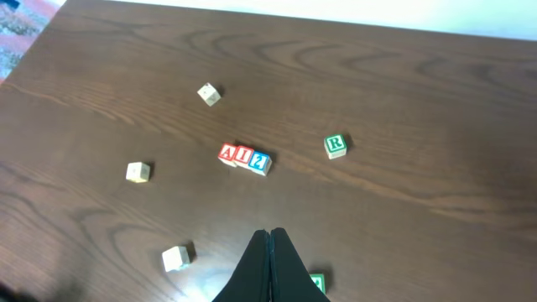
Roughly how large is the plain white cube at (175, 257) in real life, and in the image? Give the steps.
Real size ≈ 3.6 cm
Edges: (173, 247), (178, 269)
Apparent size = sqrt((178 - 173)^2 + (269 - 247)^2) = 23 px
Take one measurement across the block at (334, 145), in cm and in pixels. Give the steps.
Real size ≈ 3.7 cm
Edges: (332, 135), (338, 156)
Apparent size = sqrt((338 - 332)^2 + (156 - 135)^2) = 22 px
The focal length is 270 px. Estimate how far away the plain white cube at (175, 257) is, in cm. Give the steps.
Depth = focal length * real size / apparent size = 270 * 3.6 / 23 = 42.3 cm
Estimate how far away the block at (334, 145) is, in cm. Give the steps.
Depth = focal length * real size / apparent size = 270 * 3.7 / 22 = 45.4 cm
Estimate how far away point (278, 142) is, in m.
0.511
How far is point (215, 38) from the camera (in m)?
0.650
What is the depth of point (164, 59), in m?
0.662
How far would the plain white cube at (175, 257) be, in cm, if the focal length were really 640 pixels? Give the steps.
Depth = focal length * real size / apparent size = 640 * 3.6 / 23 = 100.2 cm
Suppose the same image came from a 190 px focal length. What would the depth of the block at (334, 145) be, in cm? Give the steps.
Depth = focal length * real size / apparent size = 190 * 3.7 / 22 = 32.0 cm
